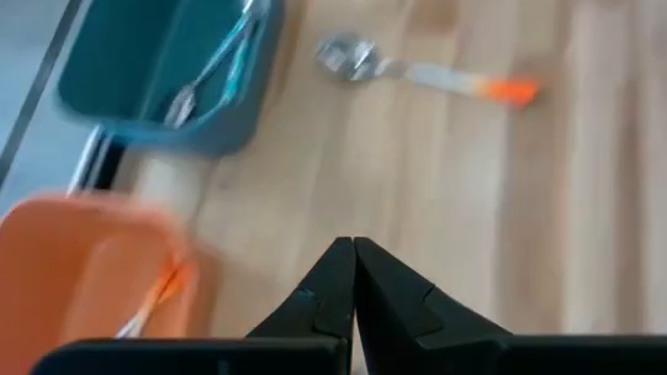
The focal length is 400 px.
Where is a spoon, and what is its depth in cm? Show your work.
Location: (349, 58)
Endpoints: (318, 48), (528, 103)
Span in pixels = sqrt((528 - 318)**2 + (103 - 48)**2) = 217 px
True span ~ 16.4 cm
Distance = focal length * true span / span in pixels = 400 * 16.4 / 217 = 30.2 cm
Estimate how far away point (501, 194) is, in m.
0.28
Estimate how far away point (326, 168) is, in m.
0.31
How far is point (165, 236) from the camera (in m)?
0.30
